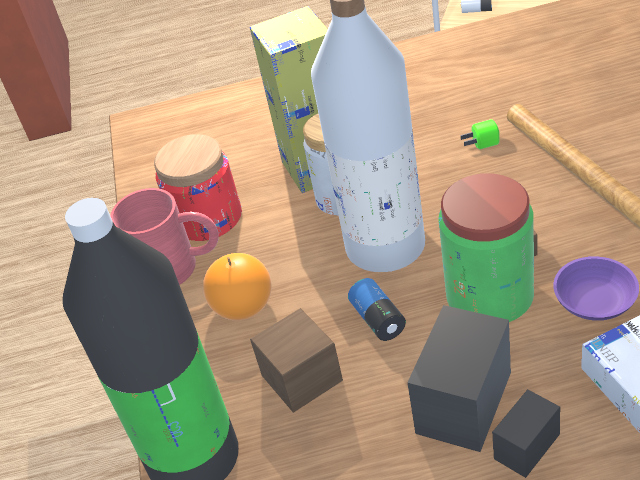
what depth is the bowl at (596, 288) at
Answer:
97.6 centimeters.
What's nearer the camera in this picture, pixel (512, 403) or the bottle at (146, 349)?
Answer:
The bottle at (146, 349), by the look of it.
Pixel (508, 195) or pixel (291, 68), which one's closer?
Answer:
It looks like pixel (508, 195) is nearer.
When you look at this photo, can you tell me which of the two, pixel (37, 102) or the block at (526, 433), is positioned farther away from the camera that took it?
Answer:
Pixel (37, 102) sits farther back.
